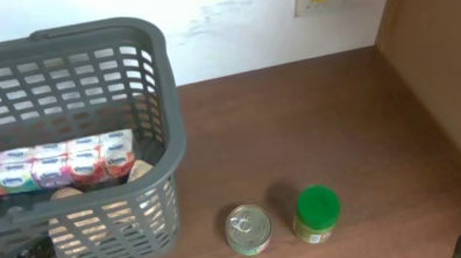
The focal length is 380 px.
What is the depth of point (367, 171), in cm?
71.2
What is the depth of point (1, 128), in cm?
61.6
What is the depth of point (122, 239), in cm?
49.2
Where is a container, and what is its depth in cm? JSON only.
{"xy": [319, 203], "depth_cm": 57.9}
